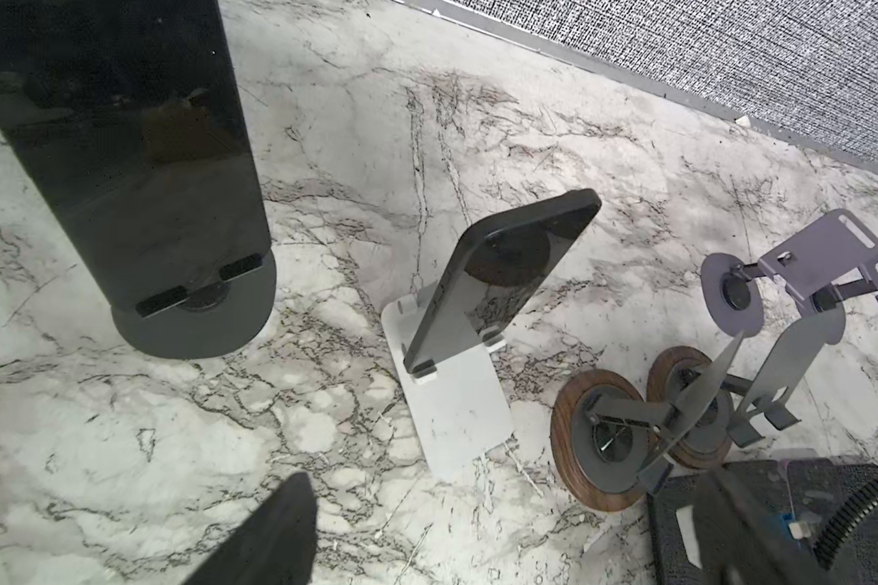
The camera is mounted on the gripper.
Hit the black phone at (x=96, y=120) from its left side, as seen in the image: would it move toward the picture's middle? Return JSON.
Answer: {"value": "yes"}
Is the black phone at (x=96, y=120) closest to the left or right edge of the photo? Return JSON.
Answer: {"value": "left"}
